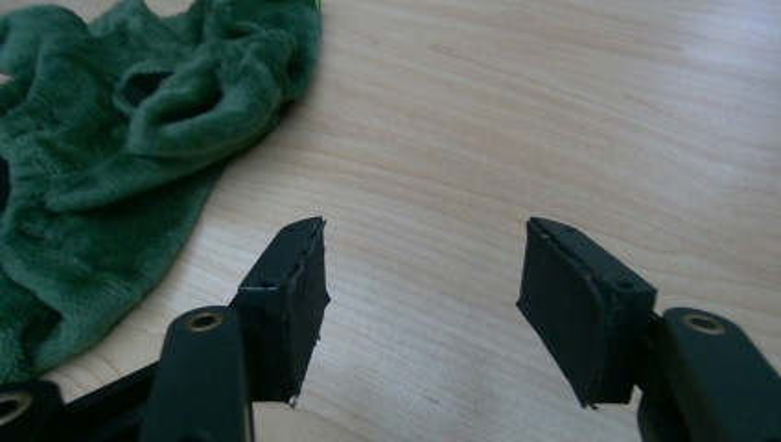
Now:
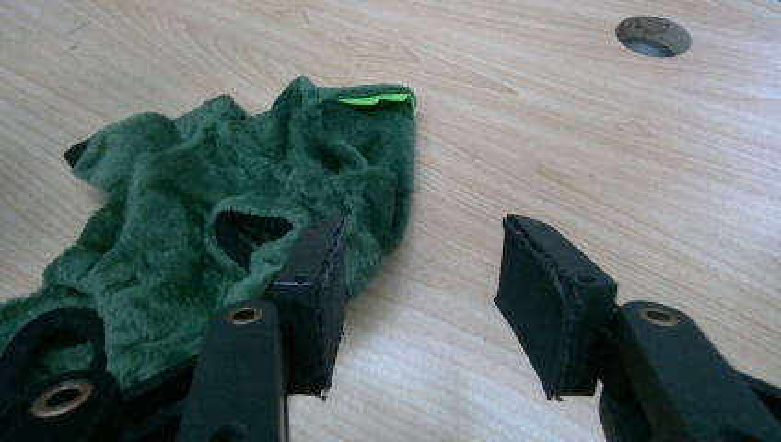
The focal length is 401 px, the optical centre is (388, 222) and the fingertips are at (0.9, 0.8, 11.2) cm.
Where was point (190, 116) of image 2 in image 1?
[102, 18]
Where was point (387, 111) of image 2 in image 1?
[291, 1]
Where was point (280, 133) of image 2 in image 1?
[194, 30]
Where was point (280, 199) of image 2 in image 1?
[185, 61]
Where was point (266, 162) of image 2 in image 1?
[176, 46]
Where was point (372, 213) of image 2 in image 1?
[267, 53]
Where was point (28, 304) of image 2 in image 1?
out of view
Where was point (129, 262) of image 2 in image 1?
[35, 116]
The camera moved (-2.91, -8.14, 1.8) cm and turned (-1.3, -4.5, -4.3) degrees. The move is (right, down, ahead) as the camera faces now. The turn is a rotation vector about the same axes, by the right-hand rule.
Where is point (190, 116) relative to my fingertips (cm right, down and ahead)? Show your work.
In image 1: (102, 18)
Lens distortion: small
Without the rotation = (102, 18) rotated by (1.3, 4.5, 4.3) degrees = (159, -2)
Disparity in y = -2 - 116 = -118 px
Pixels from centre = -2 - 222 = -224 px
Depth = (focal length · move down - pixels from centre · move ahead) / disparity = (401 · (-8.14) - (-224) · 1.8) / (-118) = (-3264.14 - (-403.2)) / (-118) = -2860.94 / (-118) = 24.2 cm
Right of the camera ≈ -12.1 cm
Down from the camera ≈ -6.4 cm
Offset = (right, down, depth) - fingertips = (-12.1, -6.4, 24.2) - (0.9, 0.8, 11.2) = (-13.0, -7.2, 13.0) cm
Is that point where the fingertips would close? no
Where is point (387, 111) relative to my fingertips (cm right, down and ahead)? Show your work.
In image 1: (291, 1)
Lens distortion: small
Without the rotation = (291, 1) rotated by (1.3, 4.5, 4.3) degrees = (340, -13)
Disparity in y = -13 - 111 = -124 px
Pixels from centre = -13 - 222 = -235 px
Depth = (focal length · move down - pixels from centre · move ahead) / disparity = (401 · (-8.14) - (-235) · 1.8) / (-124) = (-3264.14 - (-423)) / (-124) = -2841.14 / (-124) = 22.9 cm
Right of the camera = (x - centre x) · depth / focal length = (387 - 388) · 22.9 / 401 = -0.1 cm
Down from the camera = (y - centre y) · depth / focal length = (111 - 222) · 22.9 / 401 = -6.3 cm
Offset = (right, down, depth) - fingertips = (-0.1, -6.3, 22.9) - (0.9, 0.8, 11.2) = (-1.0, -7.1, 11.7) cm
Is that point where the fingertips would close? no
